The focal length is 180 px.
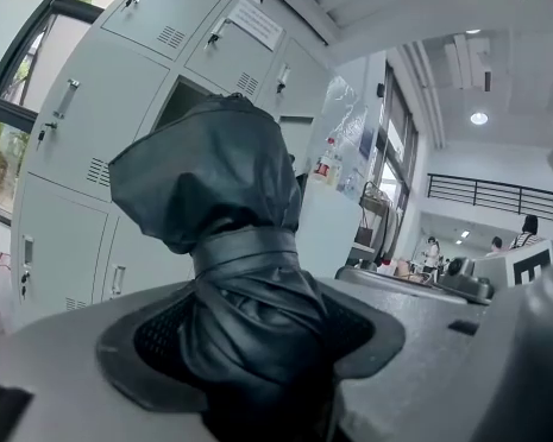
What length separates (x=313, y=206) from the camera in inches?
29.78

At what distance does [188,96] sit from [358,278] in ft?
1.965

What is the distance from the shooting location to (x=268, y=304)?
0.082m

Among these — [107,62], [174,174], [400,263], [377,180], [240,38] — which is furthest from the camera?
[400,263]

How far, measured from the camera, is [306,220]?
2.458ft

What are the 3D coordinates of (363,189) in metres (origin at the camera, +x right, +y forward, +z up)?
(1.065, 2.104, 0.360)

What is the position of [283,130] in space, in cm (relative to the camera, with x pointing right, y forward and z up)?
(2.6, 47.3, 25.8)

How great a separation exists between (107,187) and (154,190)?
0.464 meters

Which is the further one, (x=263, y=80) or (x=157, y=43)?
(x=263, y=80)

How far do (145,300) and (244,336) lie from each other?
49 millimetres

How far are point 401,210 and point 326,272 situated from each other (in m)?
4.796

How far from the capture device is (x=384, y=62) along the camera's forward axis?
2.072 meters

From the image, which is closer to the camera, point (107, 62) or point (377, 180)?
point (107, 62)

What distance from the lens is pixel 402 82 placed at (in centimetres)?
313.6

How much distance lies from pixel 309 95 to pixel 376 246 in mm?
1955

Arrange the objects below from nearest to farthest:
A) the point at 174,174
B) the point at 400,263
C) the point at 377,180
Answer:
1. the point at 174,174
2. the point at 377,180
3. the point at 400,263

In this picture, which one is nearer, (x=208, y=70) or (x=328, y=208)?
(x=208, y=70)

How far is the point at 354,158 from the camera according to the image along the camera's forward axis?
99.3 centimetres

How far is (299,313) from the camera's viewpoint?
0.084 meters

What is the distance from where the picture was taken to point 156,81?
1.082 ft

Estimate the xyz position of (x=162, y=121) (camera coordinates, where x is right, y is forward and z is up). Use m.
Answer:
(-0.316, 0.389, 0.274)

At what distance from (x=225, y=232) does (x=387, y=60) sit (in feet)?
16.104

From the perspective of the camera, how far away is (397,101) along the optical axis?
3.320 metres
